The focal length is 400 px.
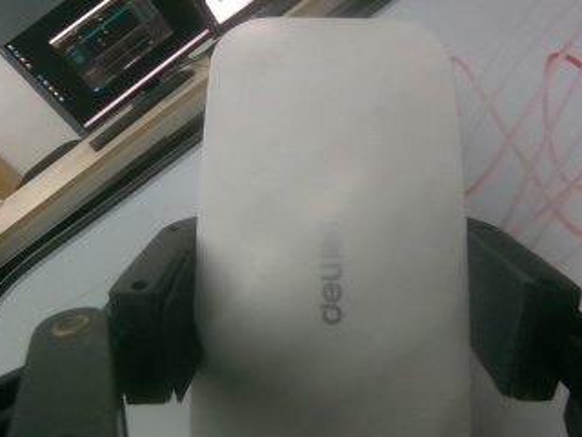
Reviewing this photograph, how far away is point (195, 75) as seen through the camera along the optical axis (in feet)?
4.431

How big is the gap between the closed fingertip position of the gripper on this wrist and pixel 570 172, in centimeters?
7.8

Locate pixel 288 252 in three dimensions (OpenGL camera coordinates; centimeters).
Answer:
(-0.1, -0.7, -8.6)

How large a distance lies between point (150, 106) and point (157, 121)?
7.72 inches

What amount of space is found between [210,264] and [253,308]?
1.3cm

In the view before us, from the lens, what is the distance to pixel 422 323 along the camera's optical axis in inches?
3.31

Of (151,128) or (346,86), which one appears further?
(151,128)

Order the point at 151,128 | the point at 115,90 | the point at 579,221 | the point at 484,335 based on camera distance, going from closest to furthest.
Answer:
the point at 484,335 → the point at 579,221 → the point at 151,128 → the point at 115,90

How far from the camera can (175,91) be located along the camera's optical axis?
1331mm

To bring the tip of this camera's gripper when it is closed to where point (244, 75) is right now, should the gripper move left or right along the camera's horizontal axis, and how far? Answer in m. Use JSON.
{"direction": "left", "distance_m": 0.020}

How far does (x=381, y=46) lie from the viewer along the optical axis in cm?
9.4

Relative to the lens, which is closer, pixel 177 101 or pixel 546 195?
pixel 546 195

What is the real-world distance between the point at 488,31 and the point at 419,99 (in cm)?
5.9

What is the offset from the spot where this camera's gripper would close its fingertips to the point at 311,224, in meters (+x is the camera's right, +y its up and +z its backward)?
(-0.004, 0.006, 0.027)

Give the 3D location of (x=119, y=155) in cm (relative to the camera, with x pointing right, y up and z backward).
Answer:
(-51.3, 18.7, -117.0)

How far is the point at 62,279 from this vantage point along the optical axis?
0.120m

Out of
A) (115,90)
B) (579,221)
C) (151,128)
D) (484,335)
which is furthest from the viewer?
(115,90)

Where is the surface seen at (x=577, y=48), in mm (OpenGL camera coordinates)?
(90, 53, -123)

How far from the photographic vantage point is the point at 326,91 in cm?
9.2

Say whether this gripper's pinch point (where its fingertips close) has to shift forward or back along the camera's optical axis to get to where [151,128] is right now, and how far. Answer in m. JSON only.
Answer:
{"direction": "forward", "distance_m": 1.060}

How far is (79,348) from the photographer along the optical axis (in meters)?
0.060

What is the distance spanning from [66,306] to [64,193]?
4.023 feet

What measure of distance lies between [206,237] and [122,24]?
1.624 m

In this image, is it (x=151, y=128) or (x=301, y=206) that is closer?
(x=301, y=206)

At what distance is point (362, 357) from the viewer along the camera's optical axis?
0.083 m

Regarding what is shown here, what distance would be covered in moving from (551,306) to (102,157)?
1.293 meters

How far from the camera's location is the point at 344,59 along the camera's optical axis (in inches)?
3.69
